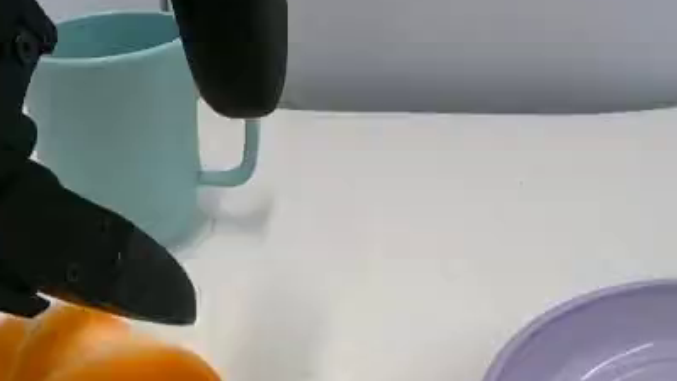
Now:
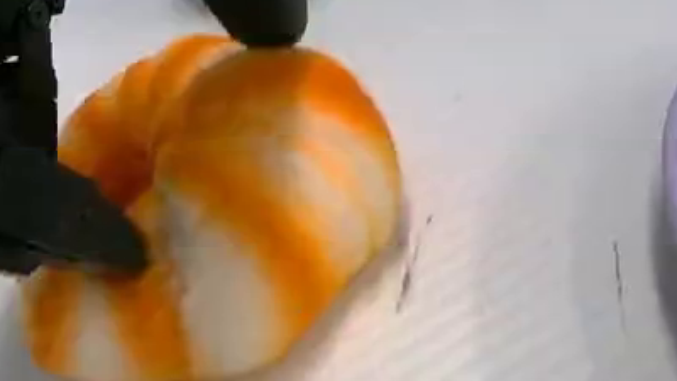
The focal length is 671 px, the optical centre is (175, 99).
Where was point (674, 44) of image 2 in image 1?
[476, 333]
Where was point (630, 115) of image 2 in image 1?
out of view
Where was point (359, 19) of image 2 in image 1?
[221, 281]
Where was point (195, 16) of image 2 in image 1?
hidden
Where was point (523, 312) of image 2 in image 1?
out of view
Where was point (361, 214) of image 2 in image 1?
out of view
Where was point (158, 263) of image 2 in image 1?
out of view
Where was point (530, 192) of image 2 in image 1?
out of view
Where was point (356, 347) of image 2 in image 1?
out of view
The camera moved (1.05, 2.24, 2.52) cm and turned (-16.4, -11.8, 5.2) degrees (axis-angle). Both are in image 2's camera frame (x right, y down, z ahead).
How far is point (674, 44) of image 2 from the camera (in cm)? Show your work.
Match in image 1: (476, 333)
Lens distortion: too large to triangulate
Depth ≈ 20.4 cm
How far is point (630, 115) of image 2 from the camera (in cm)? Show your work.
Match in image 1: out of view, so can't triangulate
Depth ≈ 18.5 cm
